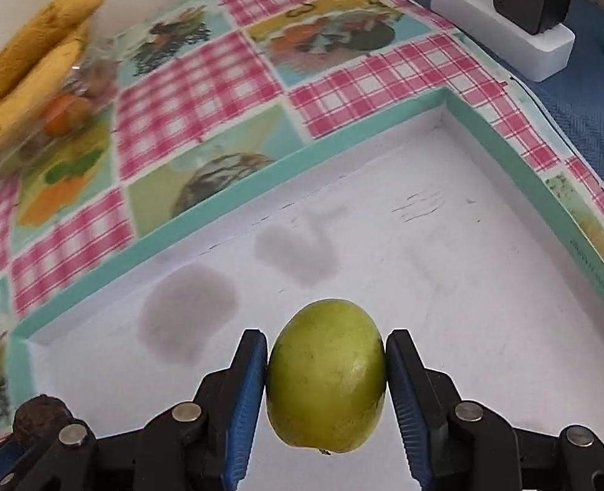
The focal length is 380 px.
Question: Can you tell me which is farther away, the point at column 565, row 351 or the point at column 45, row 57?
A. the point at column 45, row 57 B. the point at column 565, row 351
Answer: A

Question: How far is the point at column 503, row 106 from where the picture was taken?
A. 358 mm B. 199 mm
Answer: B

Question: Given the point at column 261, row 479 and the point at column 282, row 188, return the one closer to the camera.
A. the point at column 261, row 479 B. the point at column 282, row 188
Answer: A

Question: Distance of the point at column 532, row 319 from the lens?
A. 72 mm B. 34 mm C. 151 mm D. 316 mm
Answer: C

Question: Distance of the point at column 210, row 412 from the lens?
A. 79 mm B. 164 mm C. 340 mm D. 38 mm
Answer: A

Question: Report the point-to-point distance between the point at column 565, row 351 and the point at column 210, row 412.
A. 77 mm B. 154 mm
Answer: B

